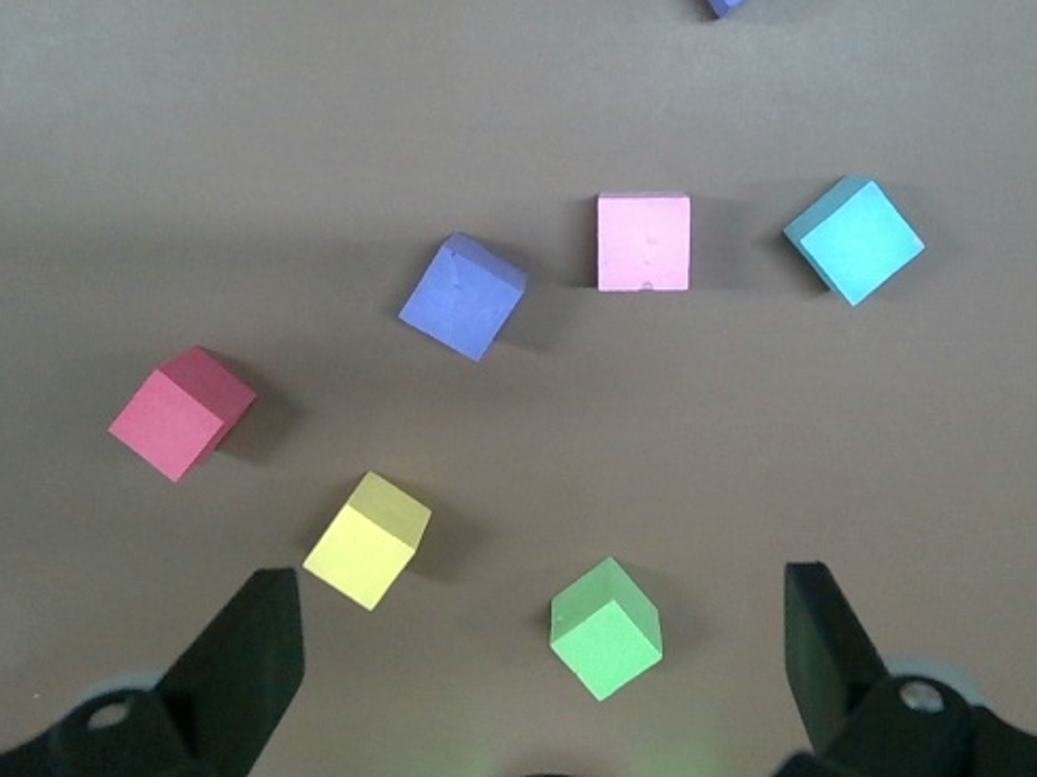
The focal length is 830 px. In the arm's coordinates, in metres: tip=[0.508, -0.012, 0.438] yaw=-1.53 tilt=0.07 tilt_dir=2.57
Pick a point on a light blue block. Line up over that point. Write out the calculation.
Light blue block: pixel (852, 235)
Spot straight below the gripper: (599, 266)
Gap right in the picture ≈ 0.165 m
Gap up in the picture ≈ 0.020 m
Picture right, in the arm's axes = (cos(yaw), sin(yaw)) = (cos(-1.53), sin(-1.53)) = (0.041, -0.999)
Picture up, in the arm's axes = (-sin(yaw), cos(yaw)) = (0.999, 0.041)
Move = gap right * picture right + gap up * picture up = 0.165 * (0.041, -0.999) + 0.020 * (0.999, 0.041) = (0.027, -0.164) m
Target = tip + move = (0.508, -0.012) + (0.027, -0.164) = (0.535, -0.176) m
Length of the move = sqrt(0.027^2 + (-0.164)^2) = 0.166 m
Lined up to begin with (within 0.02 m)? 0.166 >= 0.02, so no
